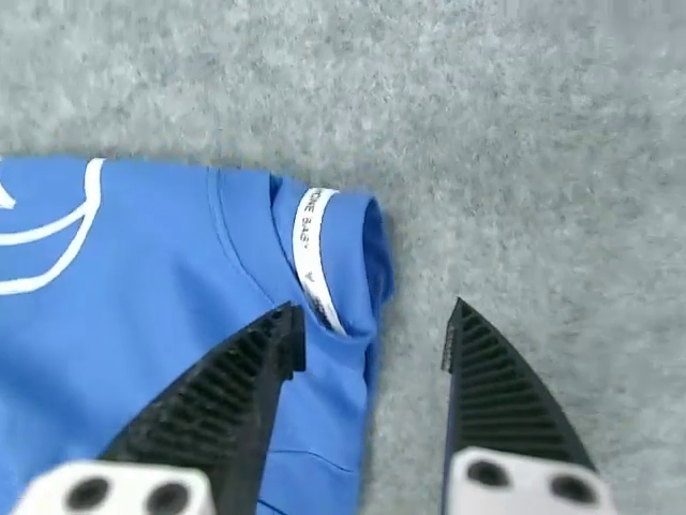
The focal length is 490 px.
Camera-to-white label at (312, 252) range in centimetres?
19.7 cm.
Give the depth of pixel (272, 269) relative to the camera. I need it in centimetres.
20.1 cm.
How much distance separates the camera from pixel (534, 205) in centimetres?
22.2 cm.
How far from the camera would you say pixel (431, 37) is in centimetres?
20.6 cm.
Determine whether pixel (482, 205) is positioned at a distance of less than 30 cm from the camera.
Yes.
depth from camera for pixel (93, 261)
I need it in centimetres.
20.5 cm.
